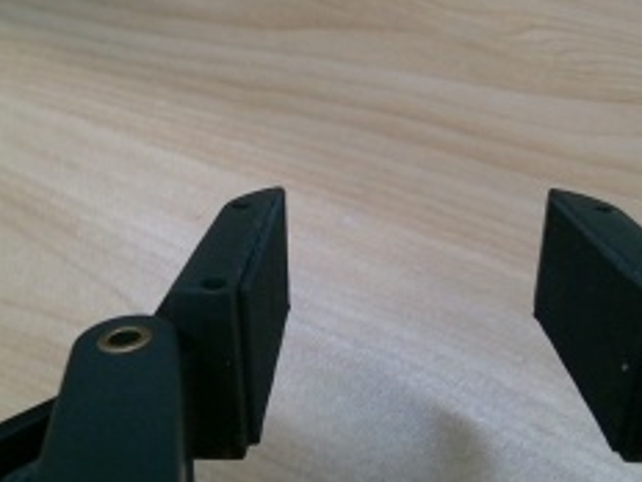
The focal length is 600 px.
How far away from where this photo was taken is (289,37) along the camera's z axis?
0.654 ft

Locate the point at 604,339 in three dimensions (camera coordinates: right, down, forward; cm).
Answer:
(3.9, 1.3, 8.0)

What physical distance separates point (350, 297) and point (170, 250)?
44 mm

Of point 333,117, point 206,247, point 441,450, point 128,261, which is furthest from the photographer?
point 333,117

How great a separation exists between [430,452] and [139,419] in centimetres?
7.8

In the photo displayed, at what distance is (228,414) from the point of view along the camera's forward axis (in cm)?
7.7

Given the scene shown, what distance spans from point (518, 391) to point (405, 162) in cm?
7.0

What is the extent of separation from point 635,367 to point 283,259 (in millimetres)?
55

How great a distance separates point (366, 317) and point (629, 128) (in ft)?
0.354

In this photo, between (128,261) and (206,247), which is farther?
(128,261)

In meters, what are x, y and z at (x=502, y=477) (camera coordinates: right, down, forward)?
(0.036, 0.047, 0.118)

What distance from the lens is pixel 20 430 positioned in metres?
0.070

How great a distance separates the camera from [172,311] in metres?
0.073

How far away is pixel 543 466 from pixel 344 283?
5.7cm

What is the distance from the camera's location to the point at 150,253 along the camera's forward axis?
0.478 feet

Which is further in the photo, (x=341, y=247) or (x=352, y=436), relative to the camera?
(x=341, y=247)

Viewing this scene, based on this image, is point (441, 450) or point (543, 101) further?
point (543, 101)

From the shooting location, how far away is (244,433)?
7.8cm

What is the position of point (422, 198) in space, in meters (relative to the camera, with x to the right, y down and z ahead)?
(0.027, -0.012, 0.159)

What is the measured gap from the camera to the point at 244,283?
7.5cm

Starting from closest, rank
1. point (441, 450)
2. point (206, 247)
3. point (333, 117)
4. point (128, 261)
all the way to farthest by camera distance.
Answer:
point (206, 247) → point (441, 450) → point (128, 261) → point (333, 117)

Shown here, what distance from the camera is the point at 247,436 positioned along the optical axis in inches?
3.10

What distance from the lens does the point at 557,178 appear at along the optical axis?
0.541ft
